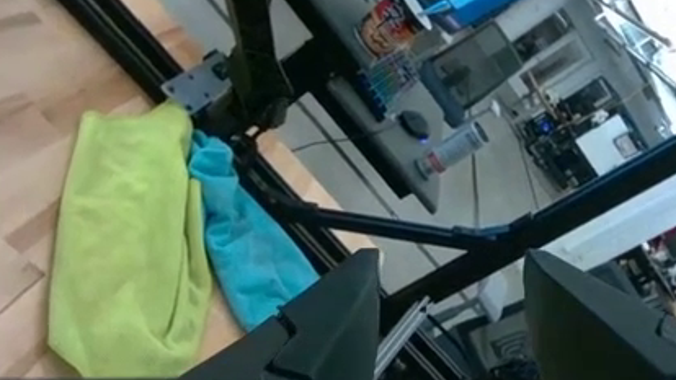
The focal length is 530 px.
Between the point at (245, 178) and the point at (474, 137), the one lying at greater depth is the point at (474, 137).
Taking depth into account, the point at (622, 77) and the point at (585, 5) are 70.5cm apart.
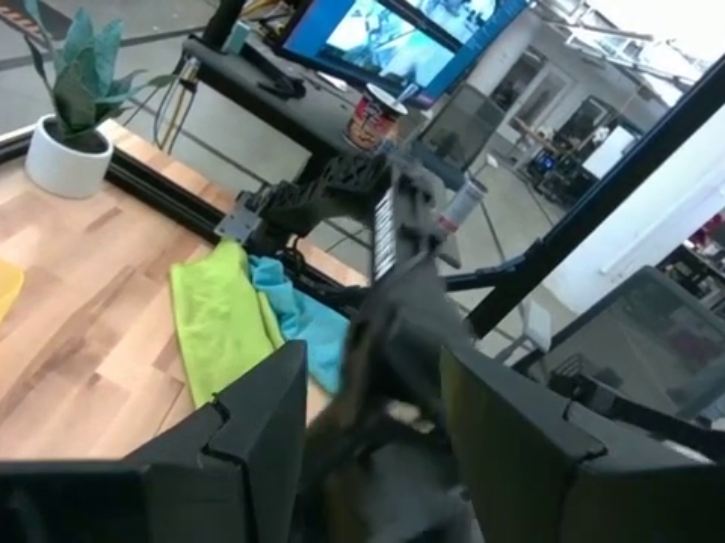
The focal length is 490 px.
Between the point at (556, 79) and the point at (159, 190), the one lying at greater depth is the point at (556, 79).
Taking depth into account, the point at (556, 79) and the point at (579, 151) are 67.0cm apart.
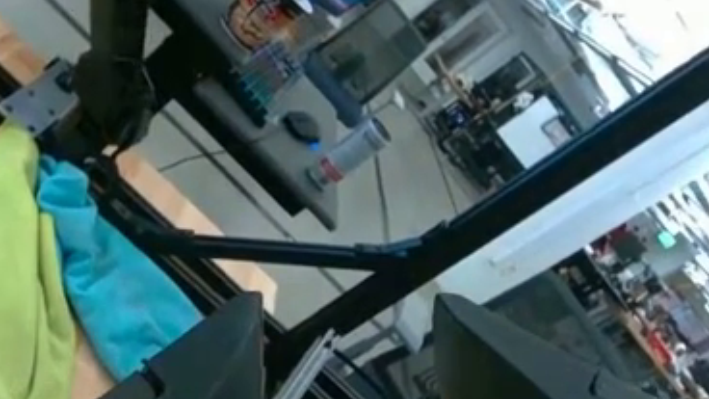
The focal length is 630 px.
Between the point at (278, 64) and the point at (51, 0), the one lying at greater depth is the point at (51, 0).
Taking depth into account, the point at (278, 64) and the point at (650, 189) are 333.2cm apart.
